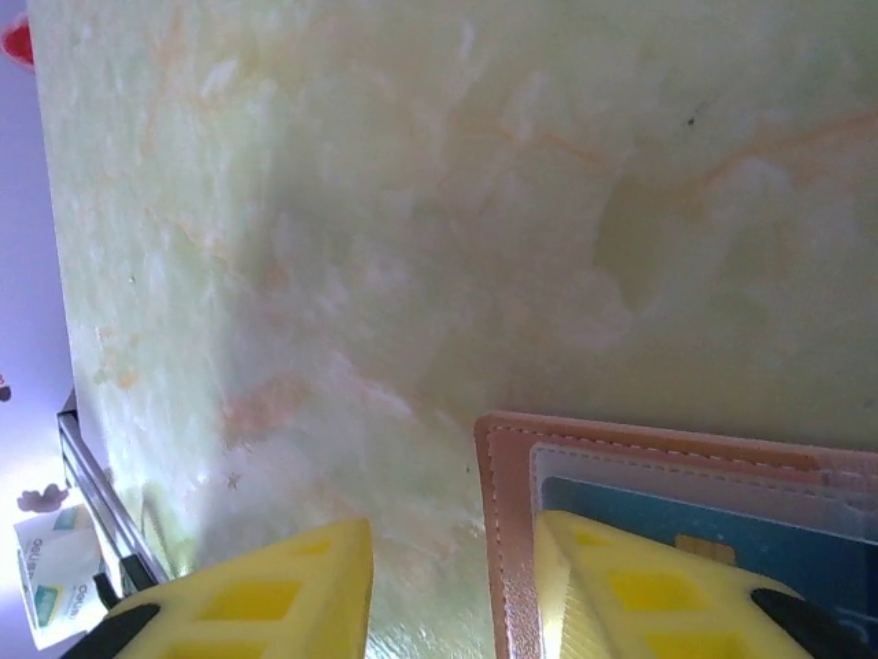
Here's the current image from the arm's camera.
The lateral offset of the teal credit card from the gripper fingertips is 5.0 cm right.
